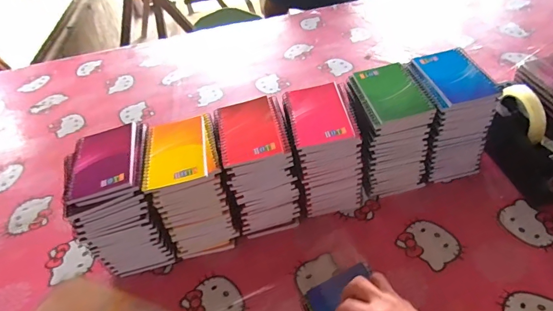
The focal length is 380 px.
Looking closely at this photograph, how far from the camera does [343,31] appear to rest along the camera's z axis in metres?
1.05

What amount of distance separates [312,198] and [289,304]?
0.15m

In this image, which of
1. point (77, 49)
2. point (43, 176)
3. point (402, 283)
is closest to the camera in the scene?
point (402, 283)

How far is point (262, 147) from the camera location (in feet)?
1.70

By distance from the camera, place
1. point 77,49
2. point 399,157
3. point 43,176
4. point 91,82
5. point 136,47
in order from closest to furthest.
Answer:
point 399,157
point 43,176
point 91,82
point 136,47
point 77,49

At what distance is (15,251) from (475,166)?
2.520 ft

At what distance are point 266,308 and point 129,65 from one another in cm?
81.1

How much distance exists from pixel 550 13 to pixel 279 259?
97.0 cm

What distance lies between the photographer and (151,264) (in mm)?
595

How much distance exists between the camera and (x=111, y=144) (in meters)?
0.58

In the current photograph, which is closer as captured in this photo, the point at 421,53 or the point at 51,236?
the point at 51,236

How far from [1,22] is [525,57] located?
2.00m

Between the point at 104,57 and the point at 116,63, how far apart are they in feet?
0.21

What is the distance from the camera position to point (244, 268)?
0.58 m

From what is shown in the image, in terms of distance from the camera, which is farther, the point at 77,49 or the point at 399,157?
the point at 77,49

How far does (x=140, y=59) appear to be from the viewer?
1097 millimetres

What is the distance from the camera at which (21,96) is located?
3.427ft

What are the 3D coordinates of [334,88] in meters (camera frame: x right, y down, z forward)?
(0.092, -0.105, 0.586)

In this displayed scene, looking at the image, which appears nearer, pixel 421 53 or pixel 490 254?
pixel 490 254

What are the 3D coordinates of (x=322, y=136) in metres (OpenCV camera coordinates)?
(0.064, -0.026, 0.517)

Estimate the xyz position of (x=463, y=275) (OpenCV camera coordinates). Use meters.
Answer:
(0.257, 0.165, 0.503)

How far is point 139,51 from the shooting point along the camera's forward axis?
45.64 inches

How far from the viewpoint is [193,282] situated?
1.891ft
